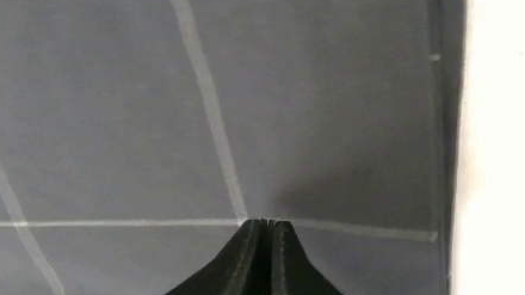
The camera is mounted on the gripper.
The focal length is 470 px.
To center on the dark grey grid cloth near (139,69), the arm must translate left.
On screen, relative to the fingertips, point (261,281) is lower.
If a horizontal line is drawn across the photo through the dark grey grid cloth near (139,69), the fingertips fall below it.
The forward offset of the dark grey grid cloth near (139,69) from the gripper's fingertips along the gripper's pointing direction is 32 mm.
